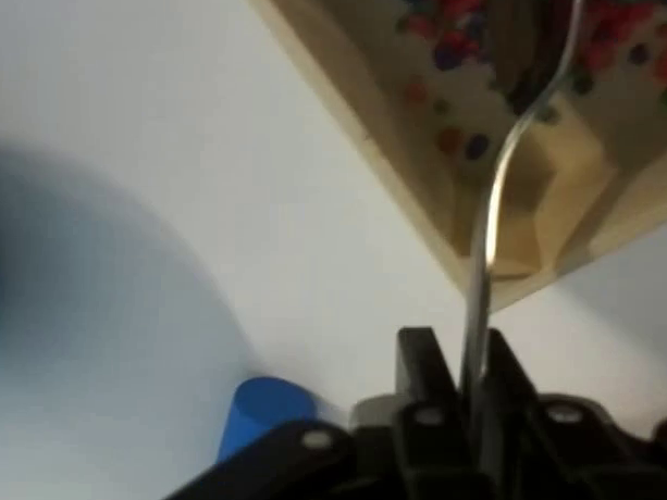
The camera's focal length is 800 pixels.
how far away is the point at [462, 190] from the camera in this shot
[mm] 246
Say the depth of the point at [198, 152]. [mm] 257
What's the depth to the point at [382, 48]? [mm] 235
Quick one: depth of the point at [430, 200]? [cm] 24.3
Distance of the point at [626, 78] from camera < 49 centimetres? Yes
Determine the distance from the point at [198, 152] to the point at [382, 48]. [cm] 6.8
